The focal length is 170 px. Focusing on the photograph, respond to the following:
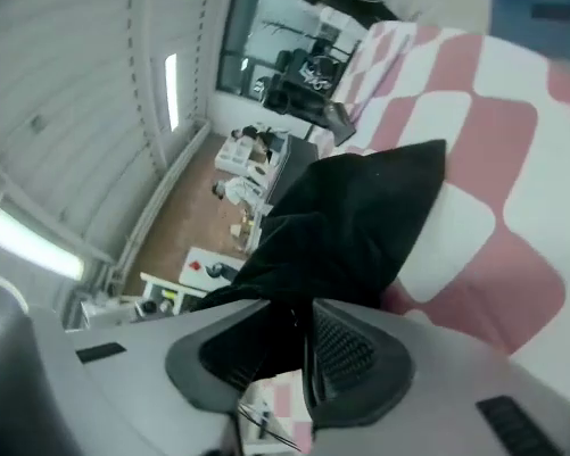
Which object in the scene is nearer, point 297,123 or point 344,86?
point 344,86

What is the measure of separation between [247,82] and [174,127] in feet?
6.643

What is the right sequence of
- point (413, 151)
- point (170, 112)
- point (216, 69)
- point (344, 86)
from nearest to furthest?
point (413, 151) → point (344, 86) → point (170, 112) → point (216, 69)

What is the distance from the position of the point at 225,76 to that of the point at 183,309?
4611mm

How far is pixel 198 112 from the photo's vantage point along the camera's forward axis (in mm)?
3550

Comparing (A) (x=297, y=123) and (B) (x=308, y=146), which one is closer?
(B) (x=308, y=146)

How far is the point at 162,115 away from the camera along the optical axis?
7.573 ft

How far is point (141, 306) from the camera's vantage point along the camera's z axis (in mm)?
156

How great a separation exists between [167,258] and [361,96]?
11.197 ft

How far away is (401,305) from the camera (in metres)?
0.130

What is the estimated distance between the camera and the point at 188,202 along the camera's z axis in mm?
3239

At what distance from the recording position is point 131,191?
7.619ft

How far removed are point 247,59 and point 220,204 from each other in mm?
3178

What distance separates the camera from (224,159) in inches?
142.50

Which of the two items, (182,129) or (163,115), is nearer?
(163,115)

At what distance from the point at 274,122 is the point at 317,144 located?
163.80 inches

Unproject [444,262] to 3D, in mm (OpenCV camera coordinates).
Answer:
(121, 28, 103)

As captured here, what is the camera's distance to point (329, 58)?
4.990ft

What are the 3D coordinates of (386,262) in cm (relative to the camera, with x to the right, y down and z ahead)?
(9.7, 3.4, 15.0)

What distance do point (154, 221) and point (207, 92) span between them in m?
3.168

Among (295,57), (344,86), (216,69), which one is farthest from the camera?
(216,69)

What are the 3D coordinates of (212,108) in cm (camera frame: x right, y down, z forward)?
(-186.3, -297.5, 358.4)

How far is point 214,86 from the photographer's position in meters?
3.106
